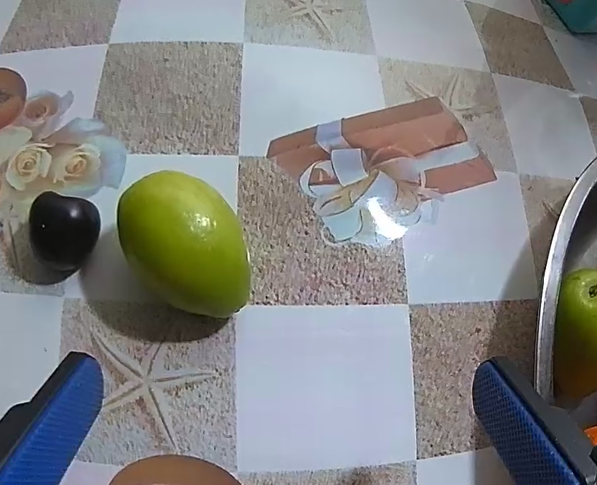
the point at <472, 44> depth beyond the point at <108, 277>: 6.7 centimeters
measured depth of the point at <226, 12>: 20.7 centimeters
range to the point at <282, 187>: 18.1 centimeters
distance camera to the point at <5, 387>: 13.9 centimeters
